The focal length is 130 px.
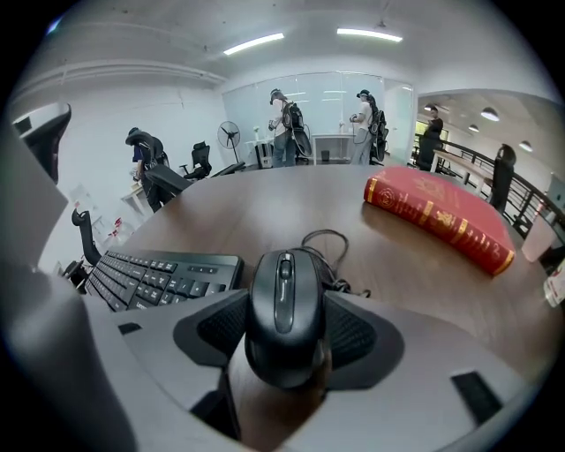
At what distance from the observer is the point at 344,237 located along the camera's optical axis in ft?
0.549

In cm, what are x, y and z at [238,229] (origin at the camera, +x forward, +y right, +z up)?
(21.0, -7.5, -0.4)

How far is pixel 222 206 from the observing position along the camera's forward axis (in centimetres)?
27.8

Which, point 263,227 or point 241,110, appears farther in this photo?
point 241,110

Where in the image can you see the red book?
[438, 220]

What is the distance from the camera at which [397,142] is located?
2.765 metres

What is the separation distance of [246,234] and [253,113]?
432.0cm

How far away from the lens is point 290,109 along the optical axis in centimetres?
150.8

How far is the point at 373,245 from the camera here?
0.490ft

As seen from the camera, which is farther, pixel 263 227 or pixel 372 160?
pixel 372 160

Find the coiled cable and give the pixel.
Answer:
(329,252)

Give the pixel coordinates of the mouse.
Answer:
(282,318)

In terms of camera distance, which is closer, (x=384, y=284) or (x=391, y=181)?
(x=384, y=284)

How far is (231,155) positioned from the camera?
12.217 ft

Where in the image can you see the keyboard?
(168, 268)

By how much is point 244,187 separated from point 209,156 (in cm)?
382.7

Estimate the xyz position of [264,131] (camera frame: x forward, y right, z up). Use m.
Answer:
(3.299, -0.591, 2.712)

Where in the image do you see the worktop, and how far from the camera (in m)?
[265,207], 0.249 m

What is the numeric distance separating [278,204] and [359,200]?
0.154 metres

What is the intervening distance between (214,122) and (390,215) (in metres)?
4.558

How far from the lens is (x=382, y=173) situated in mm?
206

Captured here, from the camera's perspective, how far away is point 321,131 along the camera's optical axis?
9.874ft
